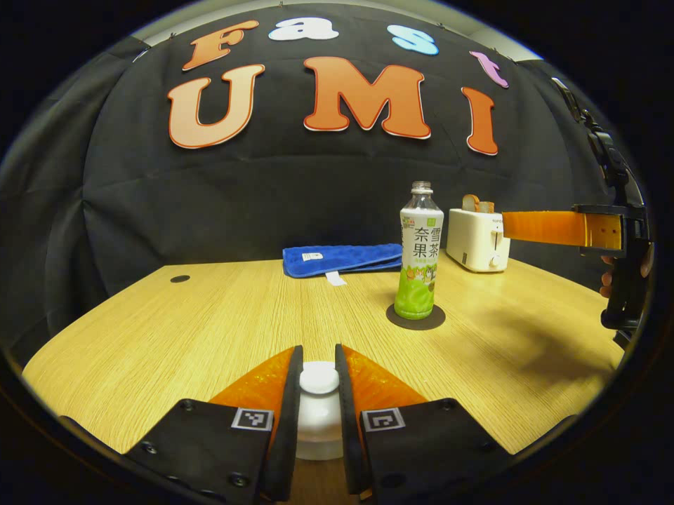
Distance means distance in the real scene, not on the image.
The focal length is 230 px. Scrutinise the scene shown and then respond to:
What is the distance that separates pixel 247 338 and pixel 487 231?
21.99 inches

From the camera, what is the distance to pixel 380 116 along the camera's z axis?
0.513 m

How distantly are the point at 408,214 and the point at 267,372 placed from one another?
258 millimetres

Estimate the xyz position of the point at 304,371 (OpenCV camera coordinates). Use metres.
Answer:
(-0.017, 0.076, 0.109)

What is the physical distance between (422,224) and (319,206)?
386 mm

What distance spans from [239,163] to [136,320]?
51.0 centimetres

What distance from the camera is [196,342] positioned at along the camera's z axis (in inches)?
9.98

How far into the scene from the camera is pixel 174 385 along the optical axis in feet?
0.525

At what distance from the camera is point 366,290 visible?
0.456 meters

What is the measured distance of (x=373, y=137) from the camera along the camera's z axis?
543mm

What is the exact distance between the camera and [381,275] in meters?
0.532

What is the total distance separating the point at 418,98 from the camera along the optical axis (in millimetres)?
487

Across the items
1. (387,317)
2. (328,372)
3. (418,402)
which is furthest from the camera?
(387,317)

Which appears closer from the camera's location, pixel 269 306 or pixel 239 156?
pixel 269 306

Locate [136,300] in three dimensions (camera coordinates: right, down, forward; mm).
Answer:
(-444, 122, 342)

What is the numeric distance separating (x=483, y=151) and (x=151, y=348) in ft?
3.253

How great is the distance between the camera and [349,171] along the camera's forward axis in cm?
58.0

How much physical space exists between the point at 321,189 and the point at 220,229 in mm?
323

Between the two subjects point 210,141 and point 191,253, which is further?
point 191,253

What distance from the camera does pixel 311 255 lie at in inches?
23.81

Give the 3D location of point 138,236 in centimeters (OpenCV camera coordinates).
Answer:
(-62.8, -6.3, 50.9)

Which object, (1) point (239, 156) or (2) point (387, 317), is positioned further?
(1) point (239, 156)

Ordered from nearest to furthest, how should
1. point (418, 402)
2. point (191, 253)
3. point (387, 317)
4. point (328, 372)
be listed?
point (418, 402), point (328, 372), point (387, 317), point (191, 253)
